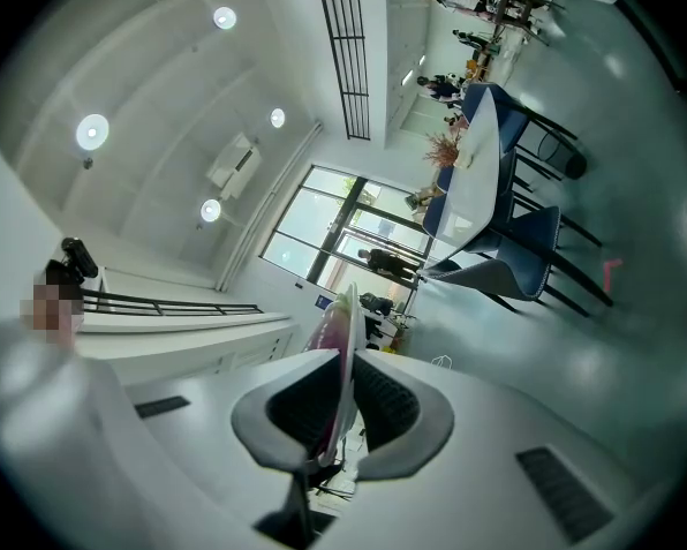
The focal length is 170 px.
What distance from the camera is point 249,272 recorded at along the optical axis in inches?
180.70

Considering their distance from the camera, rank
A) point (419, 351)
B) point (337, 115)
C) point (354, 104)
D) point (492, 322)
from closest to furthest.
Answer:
1. point (492, 322)
2. point (419, 351)
3. point (354, 104)
4. point (337, 115)

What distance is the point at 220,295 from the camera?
400.1cm

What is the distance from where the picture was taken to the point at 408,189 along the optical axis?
4311 millimetres

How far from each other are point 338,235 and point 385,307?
2325mm

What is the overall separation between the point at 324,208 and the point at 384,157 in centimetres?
238.3

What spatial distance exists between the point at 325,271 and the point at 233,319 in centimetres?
259.3

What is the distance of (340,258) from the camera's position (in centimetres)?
456.6

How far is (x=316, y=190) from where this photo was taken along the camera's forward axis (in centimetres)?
499.4

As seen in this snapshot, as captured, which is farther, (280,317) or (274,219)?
(274,219)

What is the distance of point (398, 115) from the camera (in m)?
4.131

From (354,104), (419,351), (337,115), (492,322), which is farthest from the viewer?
(337,115)

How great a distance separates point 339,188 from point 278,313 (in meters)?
3.950

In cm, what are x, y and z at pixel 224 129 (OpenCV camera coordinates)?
(-288.0, -341.1, 290.1)

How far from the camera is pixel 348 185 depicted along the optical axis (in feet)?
16.036

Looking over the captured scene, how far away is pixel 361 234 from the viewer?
4602mm

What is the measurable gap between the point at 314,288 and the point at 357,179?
11.530 feet

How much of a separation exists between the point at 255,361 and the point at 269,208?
13.295 ft

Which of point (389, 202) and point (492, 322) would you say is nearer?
point (492, 322)

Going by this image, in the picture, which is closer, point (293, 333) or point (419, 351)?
point (419, 351)

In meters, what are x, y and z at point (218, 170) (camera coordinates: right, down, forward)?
(-2.936, -2.404, 3.170)

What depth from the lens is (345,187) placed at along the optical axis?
4.893m

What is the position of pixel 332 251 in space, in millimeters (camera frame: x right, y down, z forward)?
(-296, -618, 4623)
